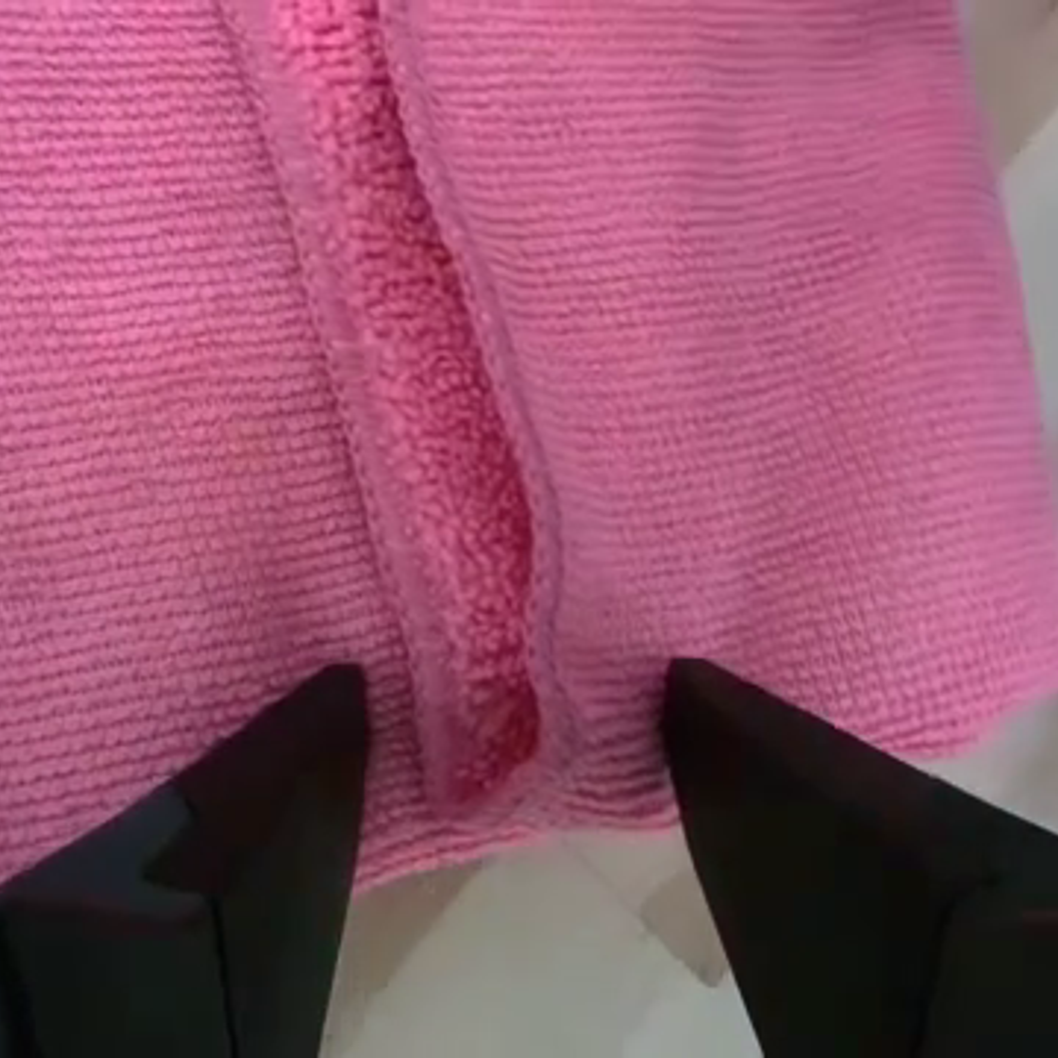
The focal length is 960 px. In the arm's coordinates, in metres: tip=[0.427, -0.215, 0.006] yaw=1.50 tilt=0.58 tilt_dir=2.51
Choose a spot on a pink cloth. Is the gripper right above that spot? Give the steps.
Pink cloth: pixel (133, 354)
Going straight down, the gripper lands at: (507, 703)
Gap right in the picture ≈ -0.043 m
Gap up in the picture ≈ 0.038 m
Picture right, in the arm's axes = (cos(yaw), sin(yaw)) = (cos(1.50), sin(1.50)) = (0.071, 0.997)
Picture up, in the arm's axes = (-sin(yaw), cos(yaw)) = (-0.997, 0.071)
Move = gap right × picture right + gap up × picture up = -0.043 × (0.071, 0.997) + 0.038 × (-0.997, 0.071) = (-0.041, -0.040) m
Goal = tip + move = (0.427, -0.215) + (-0.041, -0.040) = (0.386, -0.255) m
Distance to move = √((-0.041)² + (-0.040)²) = 0.057 m
Lined up (within 0.02 m)? 0.057 ≥ 0.02, so no
